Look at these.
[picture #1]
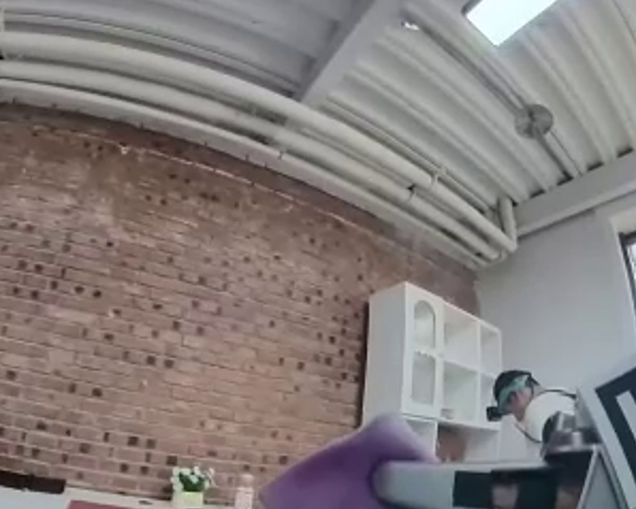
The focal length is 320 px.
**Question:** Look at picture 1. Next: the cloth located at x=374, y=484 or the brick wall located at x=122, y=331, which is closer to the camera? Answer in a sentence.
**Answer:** The cloth is nearer the lens.

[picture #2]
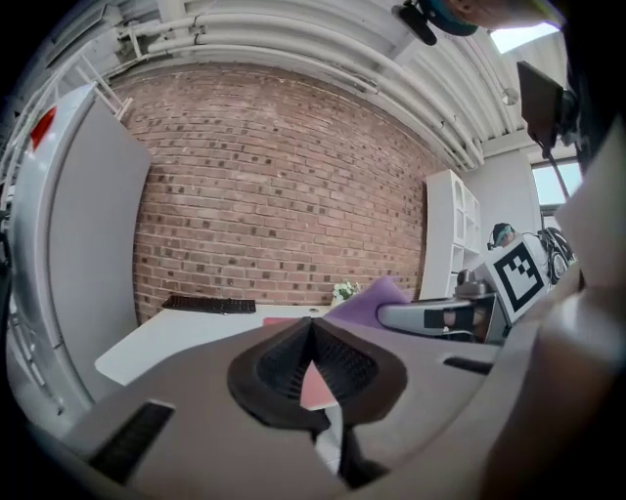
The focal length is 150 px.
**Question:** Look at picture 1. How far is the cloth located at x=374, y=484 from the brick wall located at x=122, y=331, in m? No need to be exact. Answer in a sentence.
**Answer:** I get 1.3 meters.

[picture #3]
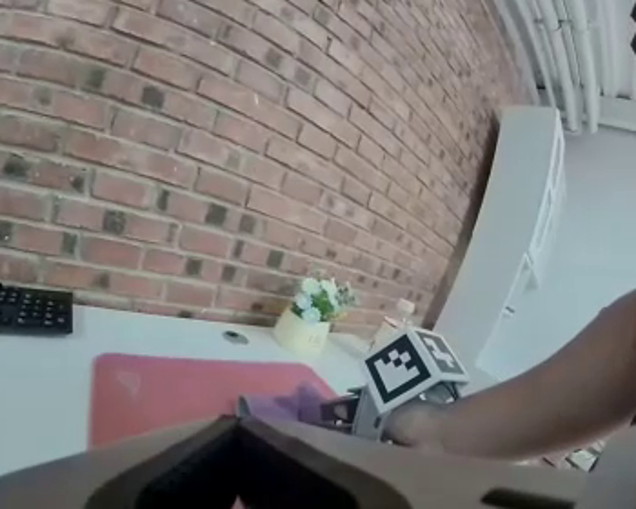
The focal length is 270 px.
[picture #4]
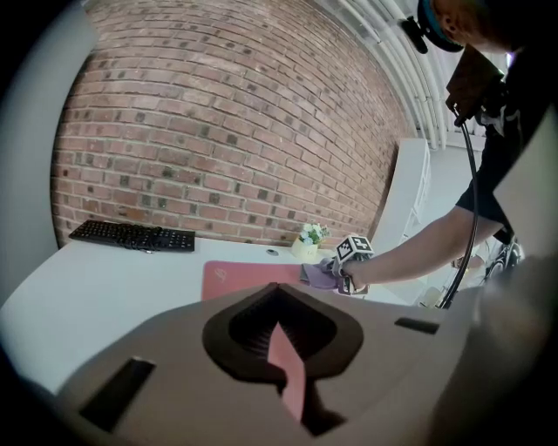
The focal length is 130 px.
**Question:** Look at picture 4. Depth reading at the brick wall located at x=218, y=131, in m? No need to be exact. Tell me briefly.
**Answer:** Around 0.4 meters.

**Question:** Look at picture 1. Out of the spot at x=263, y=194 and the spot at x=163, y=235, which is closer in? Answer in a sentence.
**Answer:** It looks like the spot at x=163, y=235 is nearer.

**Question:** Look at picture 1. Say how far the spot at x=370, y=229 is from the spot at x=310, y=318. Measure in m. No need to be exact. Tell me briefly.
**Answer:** Straight line: 0.9 meters.

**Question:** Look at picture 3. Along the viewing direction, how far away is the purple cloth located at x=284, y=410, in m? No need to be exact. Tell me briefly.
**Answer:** Roughly 0.3 meters from the viewpoint.

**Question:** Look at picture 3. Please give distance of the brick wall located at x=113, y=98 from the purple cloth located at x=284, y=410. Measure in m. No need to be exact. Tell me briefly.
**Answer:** Roughly 0.6 meters.

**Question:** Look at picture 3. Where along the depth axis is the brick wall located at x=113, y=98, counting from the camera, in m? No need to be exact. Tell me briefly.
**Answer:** Roughly 0.3 meters.

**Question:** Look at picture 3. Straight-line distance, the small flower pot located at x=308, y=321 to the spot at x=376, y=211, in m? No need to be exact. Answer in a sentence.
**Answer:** They're about 0.5 meters apart.

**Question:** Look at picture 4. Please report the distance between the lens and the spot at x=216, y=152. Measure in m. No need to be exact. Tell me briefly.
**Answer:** 0.4 meters or so.

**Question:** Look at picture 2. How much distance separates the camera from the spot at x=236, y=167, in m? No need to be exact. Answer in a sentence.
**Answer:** It's roughly 0.7 meters from the lens.

